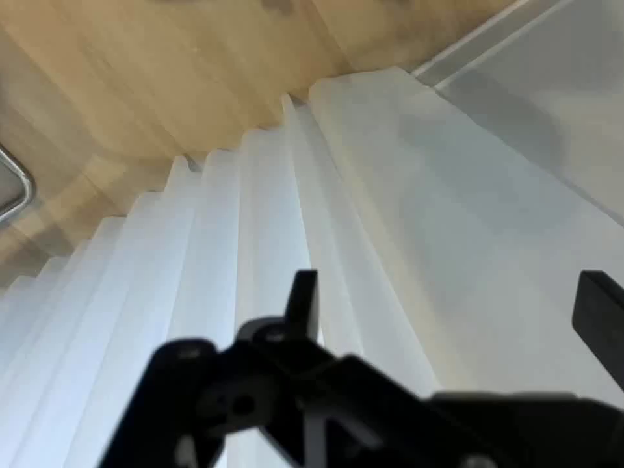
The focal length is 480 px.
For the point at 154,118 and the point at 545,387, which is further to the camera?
the point at 154,118

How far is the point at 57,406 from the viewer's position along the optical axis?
670 millimetres

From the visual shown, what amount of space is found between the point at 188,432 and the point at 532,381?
1.488 feet

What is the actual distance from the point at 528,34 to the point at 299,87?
545mm

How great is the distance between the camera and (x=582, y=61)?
80.8 centimetres

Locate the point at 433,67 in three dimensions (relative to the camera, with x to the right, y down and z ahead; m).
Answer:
(0.298, -0.406, 1.144)

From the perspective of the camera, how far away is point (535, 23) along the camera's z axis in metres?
1.026

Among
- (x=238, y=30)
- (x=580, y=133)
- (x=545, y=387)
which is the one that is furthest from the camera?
(x=238, y=30)

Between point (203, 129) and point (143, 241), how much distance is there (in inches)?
13.54

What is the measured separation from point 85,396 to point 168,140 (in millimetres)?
716

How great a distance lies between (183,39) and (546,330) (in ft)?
3.272

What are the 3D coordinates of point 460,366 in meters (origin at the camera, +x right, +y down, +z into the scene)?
(0.164, 0.146, 0.512)

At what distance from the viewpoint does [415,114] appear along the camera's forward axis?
3.368 feet

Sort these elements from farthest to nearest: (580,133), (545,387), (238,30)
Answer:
(238,30) → (580,133) → (545,387)

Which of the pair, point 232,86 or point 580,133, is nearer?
point 580,133

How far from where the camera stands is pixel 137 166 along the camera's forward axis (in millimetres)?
1263

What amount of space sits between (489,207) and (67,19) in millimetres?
974

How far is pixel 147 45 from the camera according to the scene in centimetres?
112.3

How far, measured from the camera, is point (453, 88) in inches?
40.26

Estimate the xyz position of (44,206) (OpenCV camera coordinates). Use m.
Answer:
(-0.677, -0.070, 1.288)

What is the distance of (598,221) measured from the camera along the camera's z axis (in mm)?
548

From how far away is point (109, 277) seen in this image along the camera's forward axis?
0.930 metres

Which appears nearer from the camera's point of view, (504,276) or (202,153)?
(504,276)
